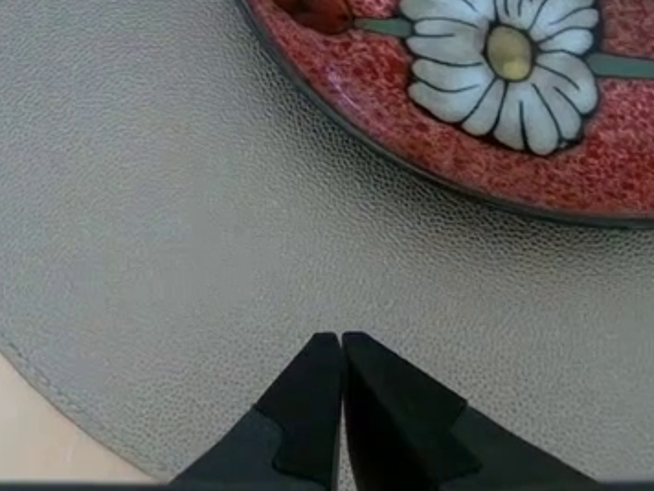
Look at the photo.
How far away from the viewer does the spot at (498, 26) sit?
17.6 centimeters

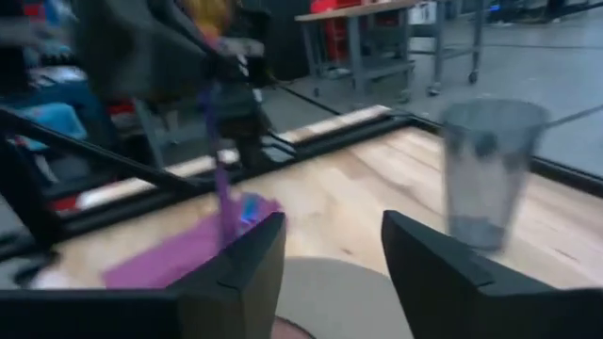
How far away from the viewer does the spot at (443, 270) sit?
6.8 centimeters

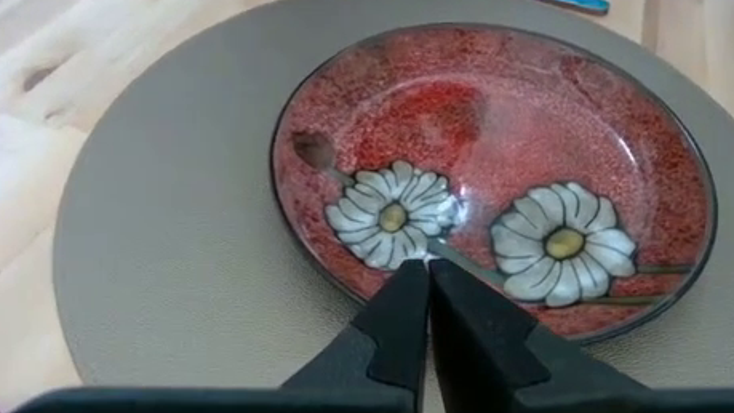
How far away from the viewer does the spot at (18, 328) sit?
22.5 centimeters

